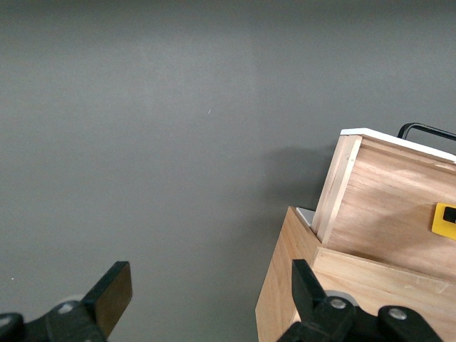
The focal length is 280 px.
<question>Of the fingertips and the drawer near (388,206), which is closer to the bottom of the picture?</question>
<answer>the fingertips</answer>
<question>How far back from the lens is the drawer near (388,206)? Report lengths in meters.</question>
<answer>0.458</answer>
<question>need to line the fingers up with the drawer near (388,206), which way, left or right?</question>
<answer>right</answer>
